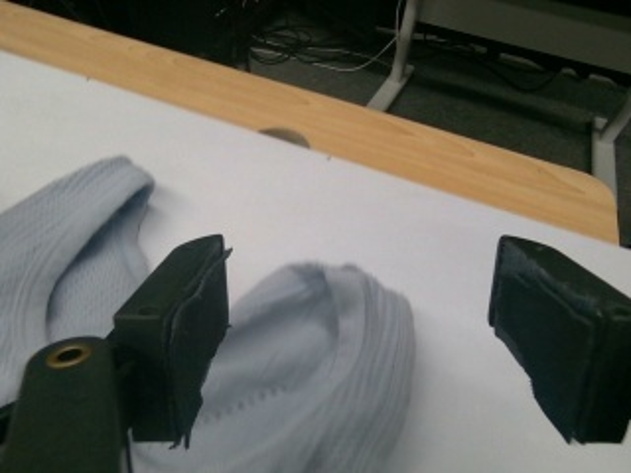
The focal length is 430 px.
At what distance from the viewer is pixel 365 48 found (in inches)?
68.97

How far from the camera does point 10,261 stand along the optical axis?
205 millimetres

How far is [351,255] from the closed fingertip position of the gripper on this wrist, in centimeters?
12.8

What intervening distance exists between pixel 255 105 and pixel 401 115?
121.7 centimetres

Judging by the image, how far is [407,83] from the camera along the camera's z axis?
1626 mm

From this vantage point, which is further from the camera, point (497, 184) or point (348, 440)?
point (497, 184)

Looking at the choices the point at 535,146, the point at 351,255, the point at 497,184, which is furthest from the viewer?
the point at 535,146

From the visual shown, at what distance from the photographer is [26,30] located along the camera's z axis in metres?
0.411

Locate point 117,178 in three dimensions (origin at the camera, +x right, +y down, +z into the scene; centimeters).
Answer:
(-10.7, -3.1, 23.2)

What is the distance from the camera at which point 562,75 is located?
177.4 centimetres

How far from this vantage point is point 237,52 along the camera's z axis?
5.397ft

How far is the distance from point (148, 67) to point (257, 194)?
0.678 feet

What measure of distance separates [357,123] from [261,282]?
7.77 inches

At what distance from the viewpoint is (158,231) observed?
0.790 feet

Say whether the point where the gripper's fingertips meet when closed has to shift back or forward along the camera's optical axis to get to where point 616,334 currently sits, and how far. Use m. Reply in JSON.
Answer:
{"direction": "back", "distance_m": 0.047}

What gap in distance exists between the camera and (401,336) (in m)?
0.189

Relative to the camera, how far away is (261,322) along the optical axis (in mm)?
194

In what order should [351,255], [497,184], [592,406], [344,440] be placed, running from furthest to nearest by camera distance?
[497,184] → [351,255] → [344,440] → [592,406]

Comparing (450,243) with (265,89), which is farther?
(265,89)

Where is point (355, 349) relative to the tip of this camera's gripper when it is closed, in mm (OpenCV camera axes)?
(6, 39, 67)

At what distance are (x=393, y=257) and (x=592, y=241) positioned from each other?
12.8cm

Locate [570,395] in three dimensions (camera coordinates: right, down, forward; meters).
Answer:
(0.044, 0.027, 0.072)

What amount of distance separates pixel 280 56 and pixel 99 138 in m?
1.551

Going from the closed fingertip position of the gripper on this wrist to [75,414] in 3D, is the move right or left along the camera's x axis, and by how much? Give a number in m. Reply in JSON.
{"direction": "left", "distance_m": 0.041}

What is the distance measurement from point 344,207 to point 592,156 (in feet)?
4.824

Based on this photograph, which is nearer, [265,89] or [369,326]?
[369,326]

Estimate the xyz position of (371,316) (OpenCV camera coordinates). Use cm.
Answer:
(2.5, 3.5, 18.9)
